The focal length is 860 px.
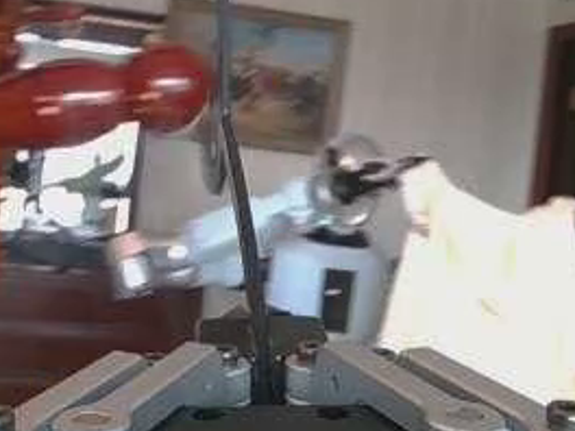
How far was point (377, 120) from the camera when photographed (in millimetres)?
3880

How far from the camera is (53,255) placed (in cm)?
339.7

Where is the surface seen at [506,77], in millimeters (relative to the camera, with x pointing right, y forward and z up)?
(1004, 4029, 645)

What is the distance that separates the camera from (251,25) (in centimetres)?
367.2

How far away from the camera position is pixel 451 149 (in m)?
3.99

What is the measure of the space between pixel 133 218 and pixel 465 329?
2285 millimetres

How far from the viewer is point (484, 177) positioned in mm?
4044

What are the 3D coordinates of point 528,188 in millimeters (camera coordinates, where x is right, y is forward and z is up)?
(1108, 4104, 135)

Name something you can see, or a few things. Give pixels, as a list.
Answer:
- black hanger [227, 149]

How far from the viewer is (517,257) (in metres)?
1.63

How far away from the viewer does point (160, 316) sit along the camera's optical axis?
317.3cm

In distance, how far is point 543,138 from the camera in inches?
157.90

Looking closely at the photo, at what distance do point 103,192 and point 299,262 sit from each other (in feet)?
5.85

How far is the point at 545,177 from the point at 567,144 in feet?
0.58
